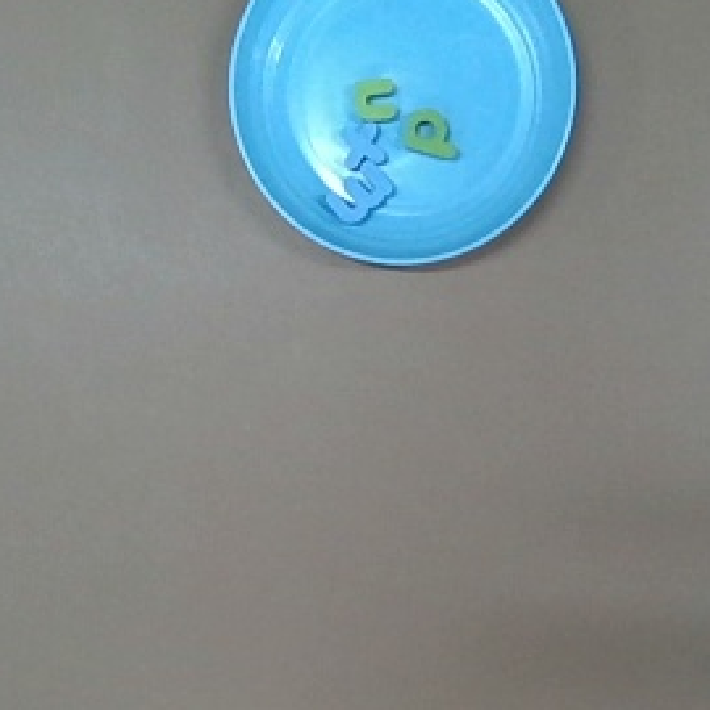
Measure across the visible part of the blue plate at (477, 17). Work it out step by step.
Actual size ≈ 19.9 cm
Opposite edges: (230, 86), (577, 86)
Size in the image = 577 − 230 = 347 px
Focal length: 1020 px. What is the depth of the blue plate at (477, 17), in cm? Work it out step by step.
Depth = focal length × actual size / size in the image = 1020 × 19.9 / 347 = 58.5 cm
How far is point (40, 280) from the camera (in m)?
0.622
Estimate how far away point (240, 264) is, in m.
0.620
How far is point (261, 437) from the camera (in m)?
0.633
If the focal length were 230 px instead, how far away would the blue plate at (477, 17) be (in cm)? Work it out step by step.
Depth = focal length × actual size / size in the image = 230 × 19.9 / 347 = 13.2 cm
